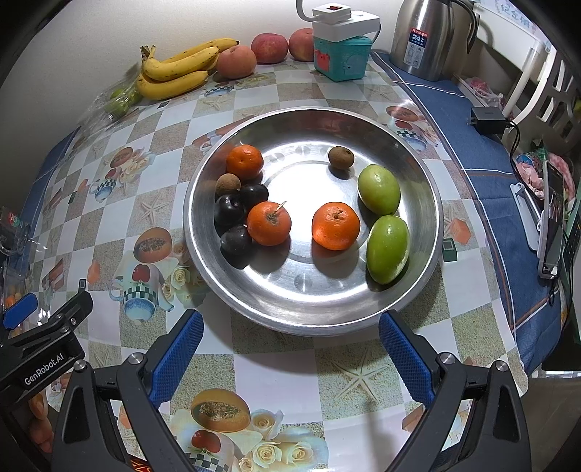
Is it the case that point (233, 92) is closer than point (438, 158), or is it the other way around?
point (438, 158)

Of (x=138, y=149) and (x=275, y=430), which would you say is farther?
(x=138, y=149)

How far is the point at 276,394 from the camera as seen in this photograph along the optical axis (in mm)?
150

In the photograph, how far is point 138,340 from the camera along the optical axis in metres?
0.172

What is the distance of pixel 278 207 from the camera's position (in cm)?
17.2

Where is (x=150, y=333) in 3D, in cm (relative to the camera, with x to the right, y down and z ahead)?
(-13.4, 8.1, 17.4)

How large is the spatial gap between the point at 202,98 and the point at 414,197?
0.350 m

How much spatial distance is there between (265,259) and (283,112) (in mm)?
163

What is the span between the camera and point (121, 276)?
19.5cm

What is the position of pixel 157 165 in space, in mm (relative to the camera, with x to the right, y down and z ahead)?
(-175, -112, 244)

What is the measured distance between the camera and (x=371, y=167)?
18.5cm

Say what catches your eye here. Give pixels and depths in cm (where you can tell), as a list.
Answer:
- steel kettle (429, 38)
- power strip (346, 26)
- round steel tray (296, 302): 17.7 cm

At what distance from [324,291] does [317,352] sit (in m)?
0.051

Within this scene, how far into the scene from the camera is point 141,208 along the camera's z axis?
0.224 m

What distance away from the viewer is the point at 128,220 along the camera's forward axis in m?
0.219

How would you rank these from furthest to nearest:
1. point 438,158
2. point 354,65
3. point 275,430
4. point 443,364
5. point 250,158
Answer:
point 354,65
point 438,158
point 250,158
point 275,430
point 443,364

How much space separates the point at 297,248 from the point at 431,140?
0.801 feet

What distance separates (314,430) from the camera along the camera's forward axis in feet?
0.441
